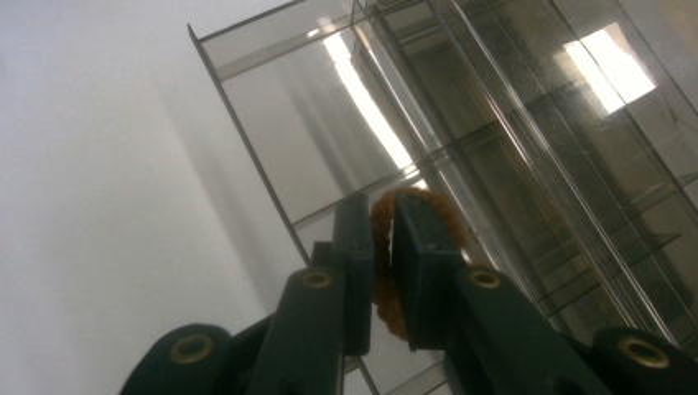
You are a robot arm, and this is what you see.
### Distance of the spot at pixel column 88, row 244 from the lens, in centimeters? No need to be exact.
19 centimeters

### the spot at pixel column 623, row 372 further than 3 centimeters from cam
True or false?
true

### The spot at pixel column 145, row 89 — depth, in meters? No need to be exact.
0.22 meters

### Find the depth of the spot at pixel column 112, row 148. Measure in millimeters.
205 millimeters

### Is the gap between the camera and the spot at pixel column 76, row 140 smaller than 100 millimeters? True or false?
false

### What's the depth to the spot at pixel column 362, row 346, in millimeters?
78 millimeters

